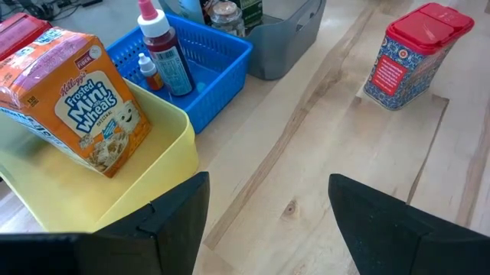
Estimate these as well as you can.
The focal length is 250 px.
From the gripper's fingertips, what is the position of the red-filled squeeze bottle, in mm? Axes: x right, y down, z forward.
(-96, -118, 137)
